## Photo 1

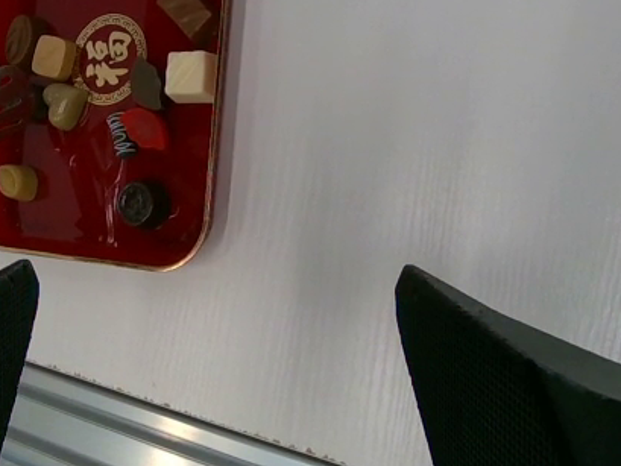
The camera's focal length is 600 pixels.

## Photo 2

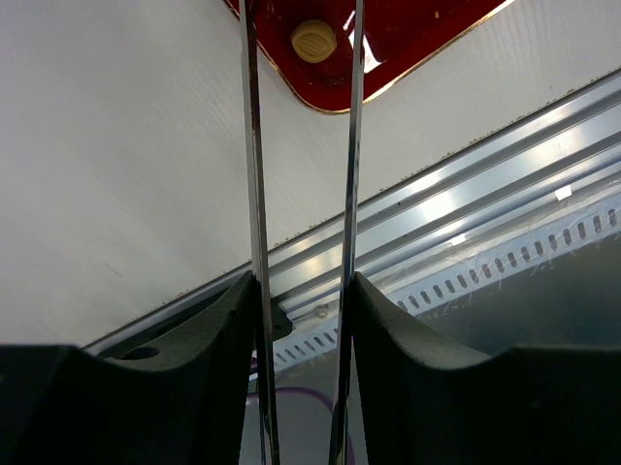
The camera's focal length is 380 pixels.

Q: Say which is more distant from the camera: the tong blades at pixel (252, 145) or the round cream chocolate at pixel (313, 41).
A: The tong blades.
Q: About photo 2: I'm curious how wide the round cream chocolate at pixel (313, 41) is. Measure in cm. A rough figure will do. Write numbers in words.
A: Two centimetres.
